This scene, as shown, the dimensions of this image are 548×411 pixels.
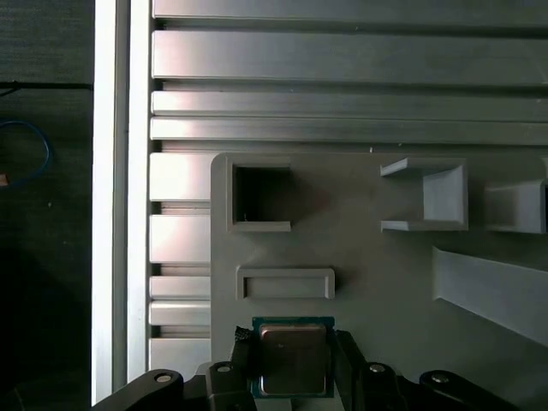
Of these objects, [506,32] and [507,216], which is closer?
[507,216]

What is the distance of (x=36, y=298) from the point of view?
1.052 meters

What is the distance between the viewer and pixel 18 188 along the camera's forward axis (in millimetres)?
1060

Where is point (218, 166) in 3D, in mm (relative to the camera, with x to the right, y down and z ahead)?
(-35, -27, 212)

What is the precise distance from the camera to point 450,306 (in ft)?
0.707

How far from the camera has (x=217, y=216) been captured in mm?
211

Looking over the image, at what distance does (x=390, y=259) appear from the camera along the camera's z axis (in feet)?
0.703

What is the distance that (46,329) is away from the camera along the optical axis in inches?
41.43

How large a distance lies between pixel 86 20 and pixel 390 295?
1269 mm

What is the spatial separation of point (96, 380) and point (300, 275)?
0.149 meters

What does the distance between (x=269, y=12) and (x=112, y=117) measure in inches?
4.84

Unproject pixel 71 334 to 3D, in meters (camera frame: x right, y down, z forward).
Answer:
(-0.638, 0.392, 1.054)

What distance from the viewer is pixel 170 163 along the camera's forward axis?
218mm

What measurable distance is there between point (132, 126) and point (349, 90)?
5.68 inches

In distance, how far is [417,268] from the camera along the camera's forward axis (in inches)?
8.46

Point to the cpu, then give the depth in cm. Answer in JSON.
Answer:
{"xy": [293, 366], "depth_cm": 14.5}
